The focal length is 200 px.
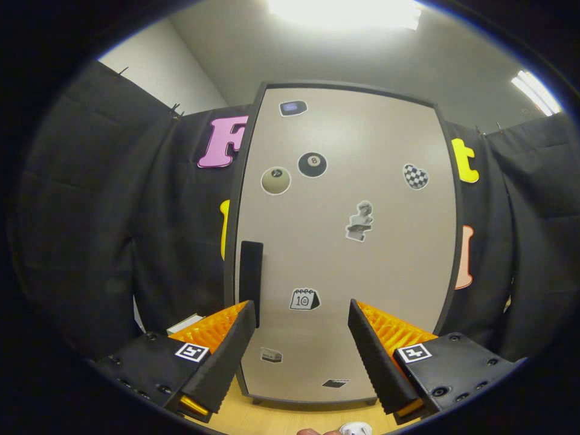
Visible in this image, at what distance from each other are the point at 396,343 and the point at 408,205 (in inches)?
9.17

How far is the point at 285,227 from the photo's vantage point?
252 mm

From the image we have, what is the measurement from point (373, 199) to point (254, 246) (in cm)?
17.4

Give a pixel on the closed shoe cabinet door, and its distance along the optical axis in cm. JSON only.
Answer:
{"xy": [345, 241], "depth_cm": 24.7}

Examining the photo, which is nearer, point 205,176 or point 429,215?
point 429,215

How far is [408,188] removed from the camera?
0.814 feet

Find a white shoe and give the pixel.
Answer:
(356, 430)

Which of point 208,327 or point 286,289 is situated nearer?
point 208,327

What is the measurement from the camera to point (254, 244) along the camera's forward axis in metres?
0.237

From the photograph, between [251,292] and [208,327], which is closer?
[208,327]

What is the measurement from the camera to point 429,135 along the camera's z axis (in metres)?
0.253

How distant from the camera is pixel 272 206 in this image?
0.836ft

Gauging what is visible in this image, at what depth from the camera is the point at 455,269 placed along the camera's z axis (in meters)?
0.228

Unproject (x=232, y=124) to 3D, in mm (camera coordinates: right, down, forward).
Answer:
(-271, -486, 765)

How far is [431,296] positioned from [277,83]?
504mm

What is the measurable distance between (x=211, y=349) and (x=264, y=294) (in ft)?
0.593

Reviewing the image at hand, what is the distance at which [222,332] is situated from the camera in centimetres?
9.1

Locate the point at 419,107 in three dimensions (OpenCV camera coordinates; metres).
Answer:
(0.250, -0.256, 0.259)

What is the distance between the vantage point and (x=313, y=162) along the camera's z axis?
0.843 ft
